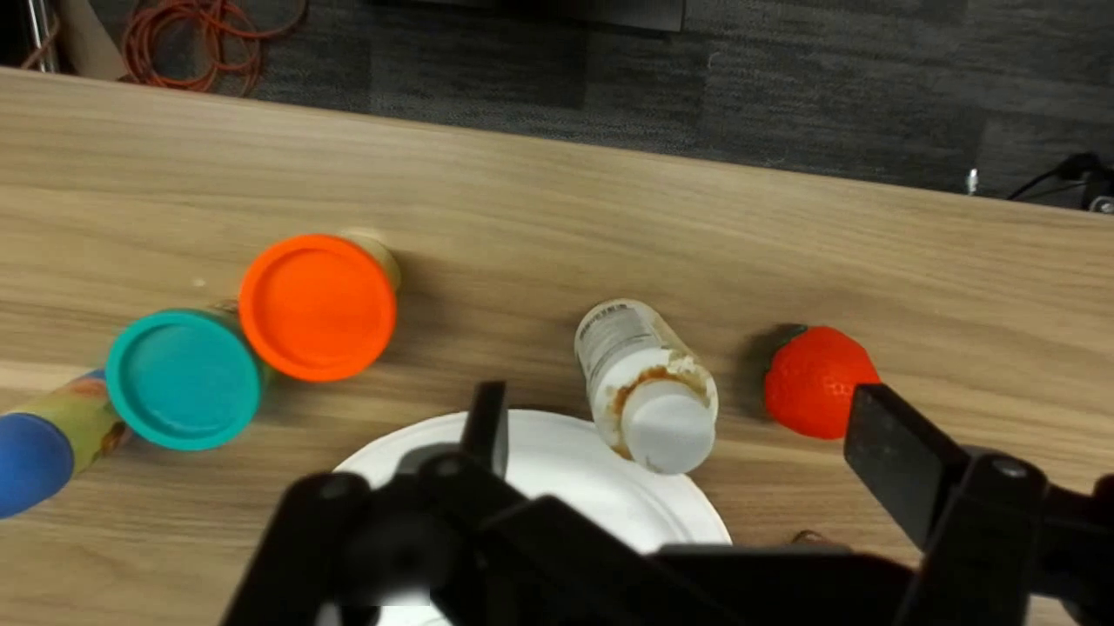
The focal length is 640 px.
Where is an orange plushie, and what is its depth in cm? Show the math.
Pixel: (822, 383)
Opposite edges: (787, 427), (847, 337)
Apparent size = √((847 − 787)² + (427 − 337)²) = 108 px
Real size ≈ 4.4 cm
Depth = focal length × real size ÷ apparent size = 640 × 4.4 ÷ 108 = 26.1 cm
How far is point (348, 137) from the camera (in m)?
0.26
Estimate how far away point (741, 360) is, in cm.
28.8
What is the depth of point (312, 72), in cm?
125.3
